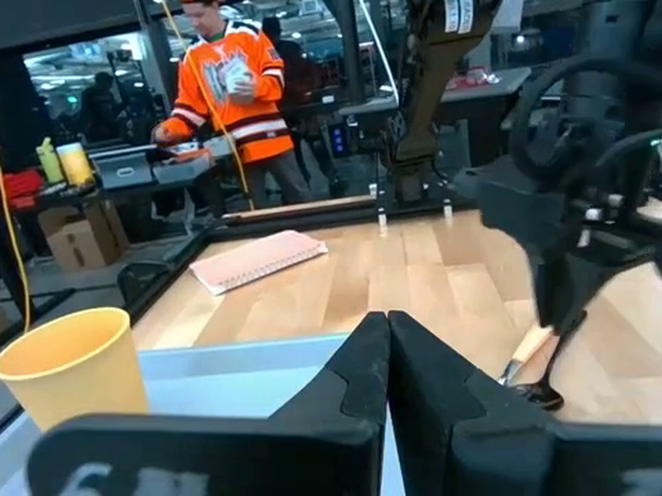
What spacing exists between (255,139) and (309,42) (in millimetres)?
1202

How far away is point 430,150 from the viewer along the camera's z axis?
0.68 metres

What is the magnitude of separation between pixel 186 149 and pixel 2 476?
2.05 meters

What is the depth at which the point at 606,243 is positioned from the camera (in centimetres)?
26.6

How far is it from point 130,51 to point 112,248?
57.62 inches

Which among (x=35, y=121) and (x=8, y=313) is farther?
(x=35, y=121)

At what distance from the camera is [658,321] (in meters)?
0.40

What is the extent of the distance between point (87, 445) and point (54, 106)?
4.12 meters

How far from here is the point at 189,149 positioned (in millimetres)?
2227

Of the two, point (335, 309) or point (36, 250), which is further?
point (36, 250)

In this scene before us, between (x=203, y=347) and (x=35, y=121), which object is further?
(x=35, y=121)

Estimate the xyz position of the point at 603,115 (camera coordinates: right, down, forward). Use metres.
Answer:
(0.156, -0.076, 0.250)

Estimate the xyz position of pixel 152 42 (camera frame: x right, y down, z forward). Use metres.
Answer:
(-1.301, -1.505, 3.282)

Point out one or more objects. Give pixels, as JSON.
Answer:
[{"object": "orange jersey", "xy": [222, 90]}]

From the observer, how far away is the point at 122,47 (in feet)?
10.89

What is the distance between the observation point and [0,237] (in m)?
2.32

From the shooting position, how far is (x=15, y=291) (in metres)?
2.42

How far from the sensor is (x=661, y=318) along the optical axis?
399 mm
